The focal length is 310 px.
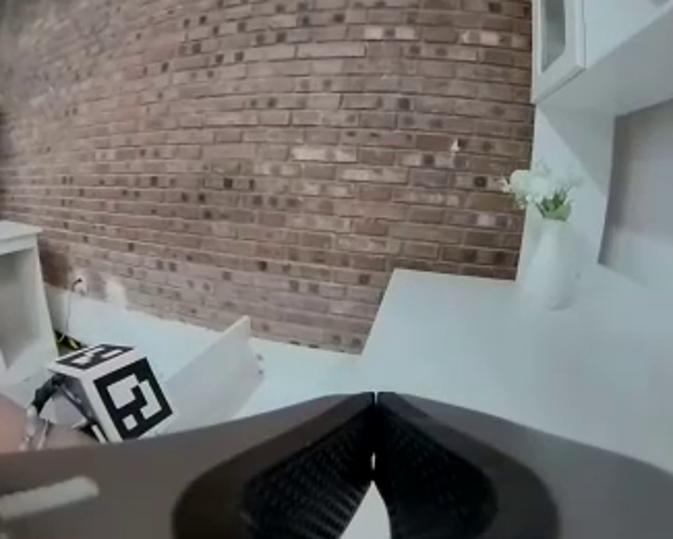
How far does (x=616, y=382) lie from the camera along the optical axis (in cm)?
33.0

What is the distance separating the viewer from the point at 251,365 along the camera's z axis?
1.876ft

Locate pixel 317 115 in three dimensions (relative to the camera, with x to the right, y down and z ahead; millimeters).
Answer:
(-68, -487, 923)

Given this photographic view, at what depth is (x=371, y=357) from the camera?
0.442m

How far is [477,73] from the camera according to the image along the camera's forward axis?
0.762 meters

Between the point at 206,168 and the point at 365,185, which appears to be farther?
the point at 206,168

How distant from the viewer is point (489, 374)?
1.292ft

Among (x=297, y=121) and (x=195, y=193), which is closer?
(x=297, y=121)

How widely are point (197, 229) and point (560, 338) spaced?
1174 millimetres

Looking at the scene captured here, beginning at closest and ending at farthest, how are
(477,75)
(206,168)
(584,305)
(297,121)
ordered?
(584,305)
(477,75)
(297,121)
(206,168)

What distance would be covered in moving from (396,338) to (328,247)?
577mm

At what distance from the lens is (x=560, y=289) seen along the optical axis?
570 millimetres

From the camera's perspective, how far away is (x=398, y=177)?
911mm

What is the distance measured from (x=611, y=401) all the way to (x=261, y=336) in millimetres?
1098

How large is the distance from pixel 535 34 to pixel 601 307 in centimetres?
70.7

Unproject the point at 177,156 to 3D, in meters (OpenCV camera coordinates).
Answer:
(-0.612, -0.413, 1.093)

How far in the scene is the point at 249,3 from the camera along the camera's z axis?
87.1 cm

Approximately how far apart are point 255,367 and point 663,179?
0.981 meters

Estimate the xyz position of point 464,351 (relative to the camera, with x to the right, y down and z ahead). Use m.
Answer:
(0.197, 0.131, 0.457)

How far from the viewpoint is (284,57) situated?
89.7 centimetres

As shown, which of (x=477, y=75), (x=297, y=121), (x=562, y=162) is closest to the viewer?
(x=562, y=162)

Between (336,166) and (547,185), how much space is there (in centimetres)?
63.2
